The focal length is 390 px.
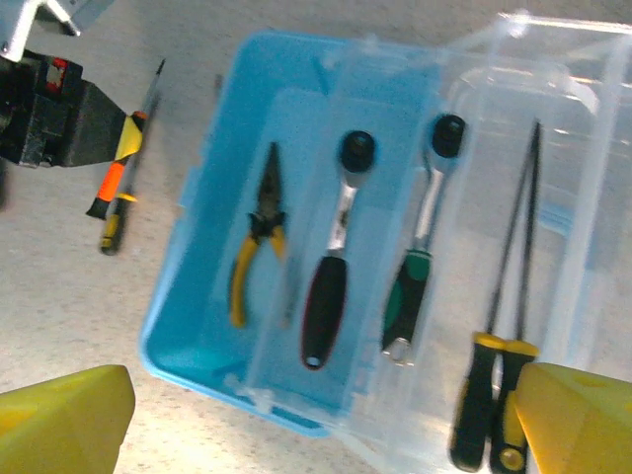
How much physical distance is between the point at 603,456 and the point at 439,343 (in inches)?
9.31

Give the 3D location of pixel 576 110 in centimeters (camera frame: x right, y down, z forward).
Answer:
(20.4, -10.3, 30.1)

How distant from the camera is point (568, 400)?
75 mm

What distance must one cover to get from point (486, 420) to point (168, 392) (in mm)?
270

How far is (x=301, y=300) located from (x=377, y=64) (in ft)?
0.616

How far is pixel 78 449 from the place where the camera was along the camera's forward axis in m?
0.075

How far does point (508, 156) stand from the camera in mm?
308

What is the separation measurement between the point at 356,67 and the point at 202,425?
314 millimetres

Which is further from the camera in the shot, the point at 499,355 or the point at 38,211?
the point at 38,211

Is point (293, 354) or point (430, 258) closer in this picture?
point (430, 258)

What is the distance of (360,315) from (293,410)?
109 millimetres

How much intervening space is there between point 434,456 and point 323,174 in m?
0.238

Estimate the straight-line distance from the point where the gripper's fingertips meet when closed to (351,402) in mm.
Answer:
155

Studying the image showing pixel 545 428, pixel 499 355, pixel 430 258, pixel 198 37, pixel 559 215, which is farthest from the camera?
pixel 198 37

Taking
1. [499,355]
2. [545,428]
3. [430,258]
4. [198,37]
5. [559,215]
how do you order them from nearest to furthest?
[545,428]
[499,355]
[430,258]
[559,215]
[198,37]

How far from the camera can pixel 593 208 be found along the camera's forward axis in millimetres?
288

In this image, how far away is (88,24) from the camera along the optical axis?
247 millimetres

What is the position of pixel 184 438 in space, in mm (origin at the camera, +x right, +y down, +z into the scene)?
(-113, 168, 326)

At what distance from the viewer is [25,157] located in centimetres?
21.8

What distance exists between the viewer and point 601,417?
66 mm

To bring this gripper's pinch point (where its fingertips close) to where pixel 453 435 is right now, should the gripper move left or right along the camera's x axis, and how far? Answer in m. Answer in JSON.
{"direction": "right", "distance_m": 0.061}

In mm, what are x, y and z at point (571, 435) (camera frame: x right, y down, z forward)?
(49, 38, 75)

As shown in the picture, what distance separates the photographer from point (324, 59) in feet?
0.961

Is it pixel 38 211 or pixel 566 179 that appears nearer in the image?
pixel 566 179

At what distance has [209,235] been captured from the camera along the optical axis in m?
0.313

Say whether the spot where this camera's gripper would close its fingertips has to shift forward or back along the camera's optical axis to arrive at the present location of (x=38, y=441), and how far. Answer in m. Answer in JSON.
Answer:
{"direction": "back", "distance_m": 0.028}

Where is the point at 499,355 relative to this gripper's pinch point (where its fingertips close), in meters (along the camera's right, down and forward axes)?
(0.082, 0.018, 0.084)
